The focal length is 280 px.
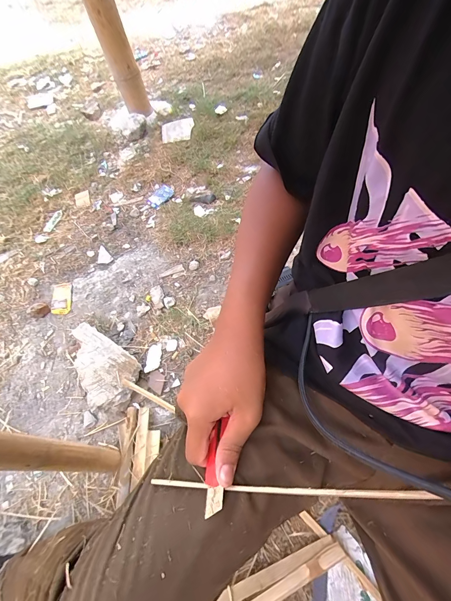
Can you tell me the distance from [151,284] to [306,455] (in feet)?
2.34

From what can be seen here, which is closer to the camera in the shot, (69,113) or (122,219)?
(122,219)

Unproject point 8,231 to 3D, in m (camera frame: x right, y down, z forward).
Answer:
(-0.809, -0.257, 1.054)

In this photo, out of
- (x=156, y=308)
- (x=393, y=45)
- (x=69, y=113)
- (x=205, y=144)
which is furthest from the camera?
(x=69, y=113)

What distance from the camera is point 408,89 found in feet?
0.49

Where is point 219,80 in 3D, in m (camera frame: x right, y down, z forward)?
(-0.032, -1.103, 1.420)

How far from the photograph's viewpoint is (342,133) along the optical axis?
193 mm

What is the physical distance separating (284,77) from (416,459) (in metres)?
1.67

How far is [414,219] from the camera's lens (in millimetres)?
165

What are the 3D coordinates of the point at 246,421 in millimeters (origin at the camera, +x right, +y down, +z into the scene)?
(20, 111, 261)

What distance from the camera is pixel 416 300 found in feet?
0.62

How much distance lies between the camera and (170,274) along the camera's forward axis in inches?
35.39

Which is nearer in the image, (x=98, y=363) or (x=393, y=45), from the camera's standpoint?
(x=393, y=45)

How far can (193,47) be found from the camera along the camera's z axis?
159.1 centimetres

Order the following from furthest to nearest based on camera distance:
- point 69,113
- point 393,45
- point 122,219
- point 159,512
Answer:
point 69,113 > point 122,219 > point 159,512 > point 393,45

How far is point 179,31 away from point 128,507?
2.34m

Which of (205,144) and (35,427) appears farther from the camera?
(205,144)

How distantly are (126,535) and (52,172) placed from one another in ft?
4.37

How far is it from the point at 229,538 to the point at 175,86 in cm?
178.0

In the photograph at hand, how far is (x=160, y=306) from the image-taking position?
83.0 centimetres

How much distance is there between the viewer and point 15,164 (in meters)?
1.27

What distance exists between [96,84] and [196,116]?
74.2cm

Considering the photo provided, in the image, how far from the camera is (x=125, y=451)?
24.83 inches
